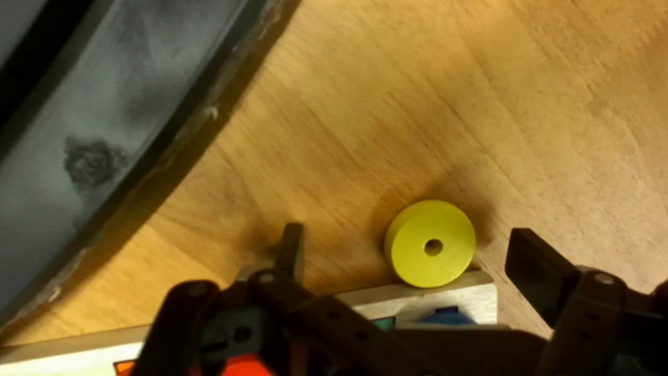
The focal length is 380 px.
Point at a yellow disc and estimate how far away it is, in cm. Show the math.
Pixel: (430, 236)
Edges: (393, 267), (468, 219)
Size in pixels = √((468 - 393)² + (267 - 219)²) = 89 px
Real size ≈ 3.7 cm
Distance from the camera = focal length · real size / size in pixels = 380 · 3.7 / 89 = 15.8 cm
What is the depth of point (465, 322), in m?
0.164
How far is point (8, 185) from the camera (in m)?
0.100
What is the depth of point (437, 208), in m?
0.154
